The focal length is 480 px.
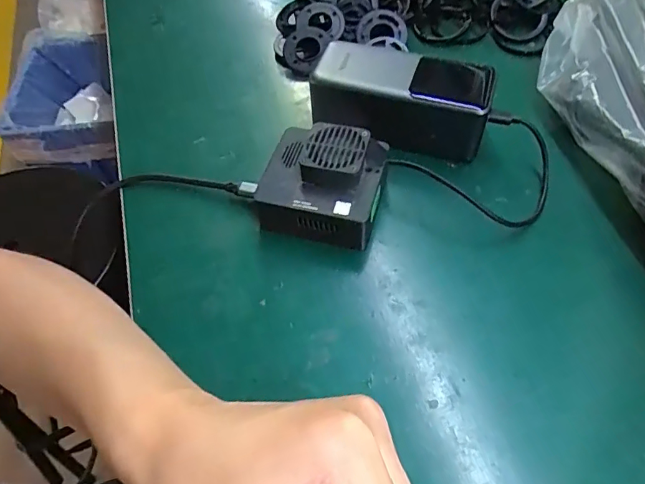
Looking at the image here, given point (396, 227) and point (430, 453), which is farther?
point (396, 227)

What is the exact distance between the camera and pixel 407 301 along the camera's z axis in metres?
0.296

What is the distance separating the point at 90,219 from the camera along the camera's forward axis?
2.683 ft

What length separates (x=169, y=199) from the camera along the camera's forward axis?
35.2 centimetres

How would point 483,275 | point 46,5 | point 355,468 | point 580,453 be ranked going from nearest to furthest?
point 355,468 → point 580,453 → point 483,275 → point 46,5

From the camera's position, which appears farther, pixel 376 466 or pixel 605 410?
pixel 605 410

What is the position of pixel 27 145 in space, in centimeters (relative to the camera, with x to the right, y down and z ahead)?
(-80.6, -26.5, 130.1)

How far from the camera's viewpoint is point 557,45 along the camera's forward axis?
1.251 ft

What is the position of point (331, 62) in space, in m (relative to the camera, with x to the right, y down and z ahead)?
(0.007, -0.134, 0.356)

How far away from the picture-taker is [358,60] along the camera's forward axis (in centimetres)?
35.7

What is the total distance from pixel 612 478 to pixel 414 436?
0.322 feet

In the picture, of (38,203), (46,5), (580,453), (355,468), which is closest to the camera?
(355,468)

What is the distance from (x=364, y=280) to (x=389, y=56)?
0.173 m

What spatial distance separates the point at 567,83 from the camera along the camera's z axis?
350 millimetres

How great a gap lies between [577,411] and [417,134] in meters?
0.216

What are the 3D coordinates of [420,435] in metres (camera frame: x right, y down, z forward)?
(0.052, 0.103, 0.254)

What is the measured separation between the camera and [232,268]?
31.6 centimetres

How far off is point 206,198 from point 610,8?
345 millimetres

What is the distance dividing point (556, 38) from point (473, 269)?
216 mm

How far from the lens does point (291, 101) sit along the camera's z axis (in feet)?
1.351

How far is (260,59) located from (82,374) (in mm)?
346

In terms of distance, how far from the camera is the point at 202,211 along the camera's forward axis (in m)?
0.346

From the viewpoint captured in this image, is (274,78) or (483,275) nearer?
(483,275)
